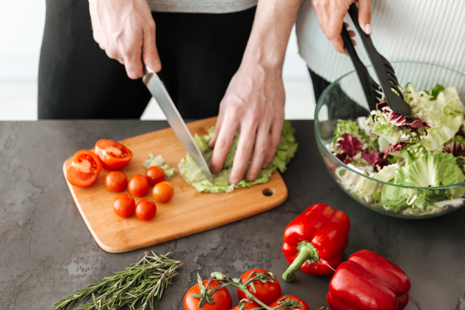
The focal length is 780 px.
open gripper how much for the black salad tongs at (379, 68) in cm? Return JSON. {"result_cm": 4.4}
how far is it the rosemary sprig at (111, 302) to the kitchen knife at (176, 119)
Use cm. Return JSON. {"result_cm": 26.7}
